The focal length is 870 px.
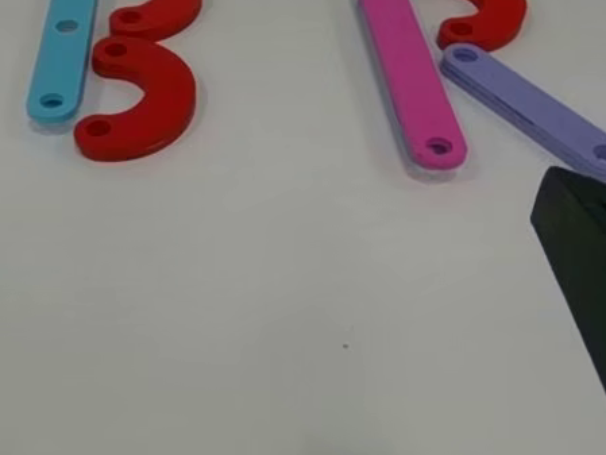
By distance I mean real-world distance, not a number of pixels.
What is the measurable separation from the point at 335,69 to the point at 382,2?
4.0 centimetres

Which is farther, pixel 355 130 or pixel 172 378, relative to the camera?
pixel 355 130

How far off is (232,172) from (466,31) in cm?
12.5

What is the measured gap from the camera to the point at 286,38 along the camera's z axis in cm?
36.8

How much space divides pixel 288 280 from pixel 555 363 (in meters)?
0.082

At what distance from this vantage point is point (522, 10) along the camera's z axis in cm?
38.5

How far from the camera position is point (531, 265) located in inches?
11.62

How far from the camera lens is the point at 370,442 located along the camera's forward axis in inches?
9.76

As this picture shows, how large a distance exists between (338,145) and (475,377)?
103mm

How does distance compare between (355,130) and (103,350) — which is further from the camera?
(355,130)

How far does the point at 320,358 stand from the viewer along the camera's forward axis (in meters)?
0.265

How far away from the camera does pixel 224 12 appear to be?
0.380 metres

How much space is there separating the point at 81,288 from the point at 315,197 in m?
0.087

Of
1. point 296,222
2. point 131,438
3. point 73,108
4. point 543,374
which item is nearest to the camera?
point 131,438

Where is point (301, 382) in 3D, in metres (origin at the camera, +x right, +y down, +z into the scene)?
(-0.001, 0.045, 0.258)

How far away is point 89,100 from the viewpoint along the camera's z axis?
33.5 centimetres

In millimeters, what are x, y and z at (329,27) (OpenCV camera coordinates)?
(10, -84, 375)

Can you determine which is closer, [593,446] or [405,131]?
[593,446]

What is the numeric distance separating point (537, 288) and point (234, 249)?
0.313ft

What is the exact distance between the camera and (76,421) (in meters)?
0.242

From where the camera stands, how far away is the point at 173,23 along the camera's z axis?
364 millimetres

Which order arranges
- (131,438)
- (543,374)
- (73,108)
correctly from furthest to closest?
(73,108)
(543,374)
(131,438)

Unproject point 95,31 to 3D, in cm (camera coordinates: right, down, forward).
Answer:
(-8.9, -8.4, 36.5)
